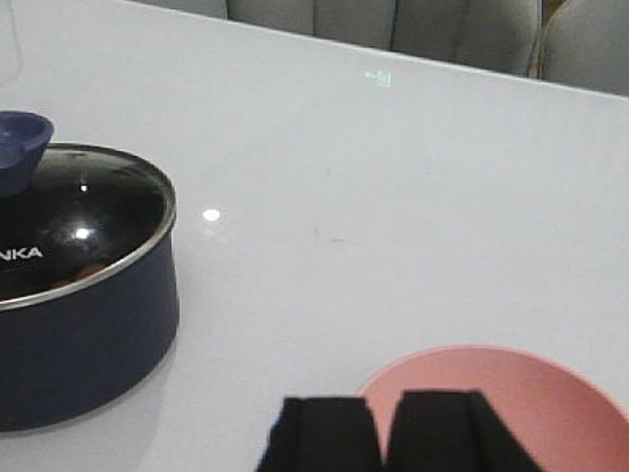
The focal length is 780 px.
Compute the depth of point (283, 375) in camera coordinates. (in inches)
18.0 in
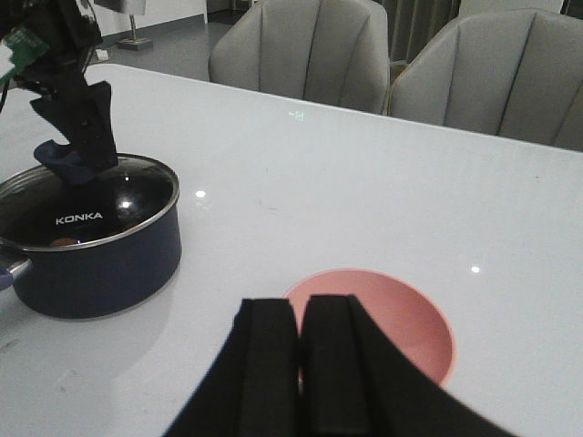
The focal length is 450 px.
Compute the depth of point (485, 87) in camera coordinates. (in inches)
40.5 in
